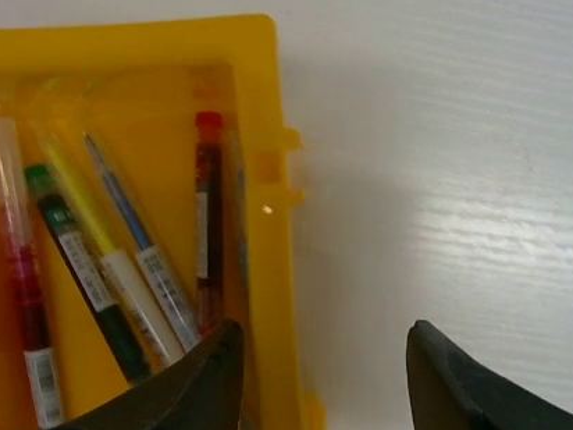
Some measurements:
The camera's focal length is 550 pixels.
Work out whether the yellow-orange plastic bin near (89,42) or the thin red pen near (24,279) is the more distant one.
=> the thin red pen
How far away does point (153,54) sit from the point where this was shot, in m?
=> roughly 0.130 m
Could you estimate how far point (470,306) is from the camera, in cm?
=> roughly 19.7 cm
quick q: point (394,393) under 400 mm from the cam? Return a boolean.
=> true
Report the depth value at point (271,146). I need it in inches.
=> roughly 5.0 in
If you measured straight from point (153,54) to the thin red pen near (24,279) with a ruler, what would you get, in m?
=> roughly 0.108 m
